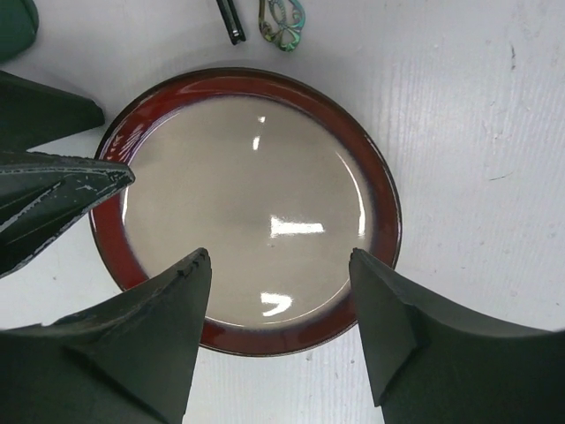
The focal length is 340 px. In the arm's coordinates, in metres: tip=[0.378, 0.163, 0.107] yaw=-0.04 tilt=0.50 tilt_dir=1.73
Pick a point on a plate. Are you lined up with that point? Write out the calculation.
Plate: at (256, 171)
Where the gripper would land: (296, 191)
Offset right in the picture ≈ -0.027 m
Offset up in the picture ≈ 0.013 m
Picture right, in the arm's axes = (cos(yaw), sin(yaw)) = (cos(-0.04), sin(-0.04)) = (0.999, -0.040)
Picture up, in the arm's axes = (-sin(yaw), cos(yaw)) = (0.040, 0.999)
Move = offset right × picture right + offset up × picture up = -0.027 × (0.999, -0.040) + 0.013 × (0.040, 0.999) = (-0.026, 0.014) m
Target = tip + move = (0.378, 0.163) + (-0.026, 0.014) = (0.352, 0.177) m
Distance to move = √((-0.026)² + 0.014²) = 0.030 m
Lined up (within 0.02 m)? 0.030 ≥ 0.02, so no
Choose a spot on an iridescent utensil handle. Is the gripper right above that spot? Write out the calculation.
Iridescent utensil handle: at (291, 26)
Where the gripper would land: (296, 191)
Offset right in the picture ≈ -0.004 m
Offset up in the picture ≈ 0.097 m
Picture right, in the arm's axes = (cos(yaw), sin(yaw)) = (cos(-0.04), sin(-0.04)) = (0.999, -0.040)
Picture up, in the arm's axes = (-sin(yaw), cos(yaw)) = (0.040, 0.999)
Move = offset right × picture right + offset up × picture up = -0.004 × (0.999, -0.040) + 0.097 × (0.040, 0.999) = (0.000, 0.097) m
Target = tip + move = (0.378, 0.163) + (0.000, 0.097) = (0.378, 0.260) m
Distance to move = √(0.000² + 0.097²) = 0.097 m
Lined up (within 0.02 m)? 0.097 ≥ 0.02, so no
